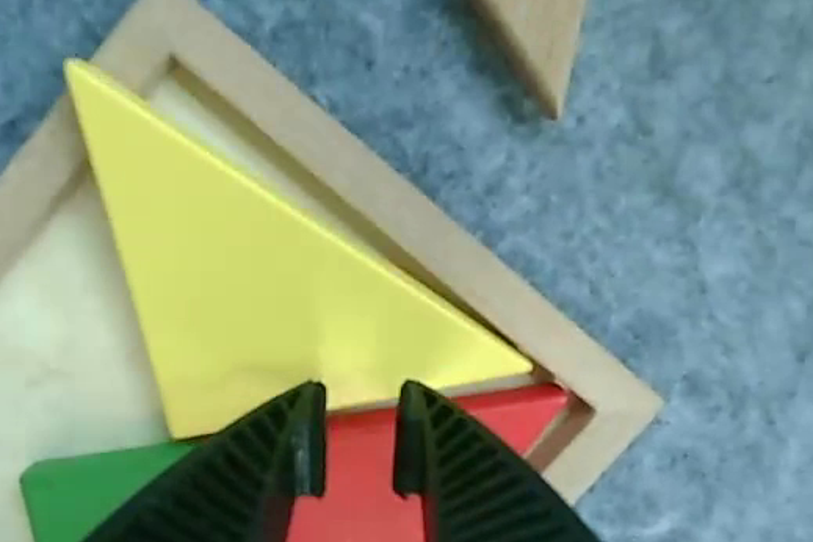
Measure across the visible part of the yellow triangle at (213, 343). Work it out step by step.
Real span ≈ 4.5 cm
Edge pixels: (166, 415), (300, 212)
Apparent span = √((300 − 166)² + (415 − 212)²) = 243 px
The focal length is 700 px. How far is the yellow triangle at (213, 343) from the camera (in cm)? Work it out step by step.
Distance from the camera = focal length × real span ÷ apparent span = 700 × 4.5 ÷ 243 = 13.0 cm
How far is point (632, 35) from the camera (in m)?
0.13
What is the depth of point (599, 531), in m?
0.14
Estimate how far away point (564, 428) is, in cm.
13.5
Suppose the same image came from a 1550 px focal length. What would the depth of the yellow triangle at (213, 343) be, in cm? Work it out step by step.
Distance from the camera = focal length × real span ÷ apparent span = 1550 × 4.5 ÷ 243 = 28.7 cm
